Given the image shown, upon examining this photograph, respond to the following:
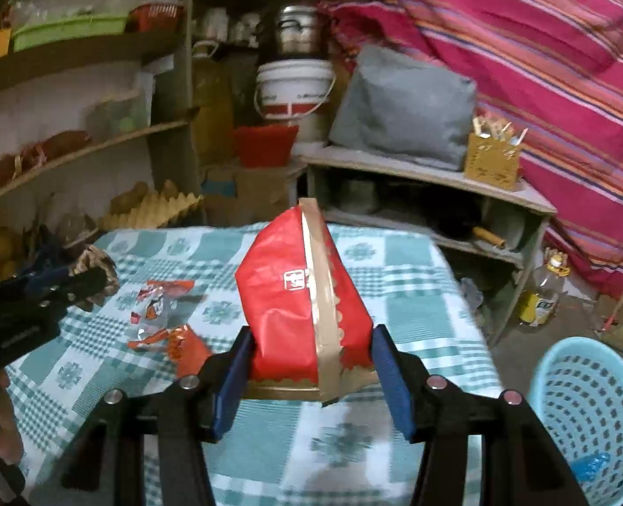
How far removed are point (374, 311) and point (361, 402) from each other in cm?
12.6

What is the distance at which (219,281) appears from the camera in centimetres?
37.1

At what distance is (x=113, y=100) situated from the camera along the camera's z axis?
47.8cm

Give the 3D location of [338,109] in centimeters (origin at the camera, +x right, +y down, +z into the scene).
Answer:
(9.7, -51.3, 87.6)

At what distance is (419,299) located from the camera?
0.33 m

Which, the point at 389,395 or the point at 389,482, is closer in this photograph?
the point at 389,395

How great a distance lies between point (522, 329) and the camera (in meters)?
0.83

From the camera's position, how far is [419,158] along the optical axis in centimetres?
73.2

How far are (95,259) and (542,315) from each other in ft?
4.16

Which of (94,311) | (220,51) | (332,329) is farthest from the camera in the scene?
(220,51)

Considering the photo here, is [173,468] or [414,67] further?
[414,67]

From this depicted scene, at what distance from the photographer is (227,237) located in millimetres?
462

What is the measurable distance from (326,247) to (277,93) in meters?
0.94

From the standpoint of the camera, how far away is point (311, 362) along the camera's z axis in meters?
0.10

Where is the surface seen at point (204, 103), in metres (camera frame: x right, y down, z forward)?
(-0.373, -0.525, 0.797)

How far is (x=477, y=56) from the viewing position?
0.65 metres

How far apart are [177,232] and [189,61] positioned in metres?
0.58

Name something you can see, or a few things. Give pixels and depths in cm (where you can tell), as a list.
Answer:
- red packet (298,296): 11.6 cm
- light blue basket (593,428)
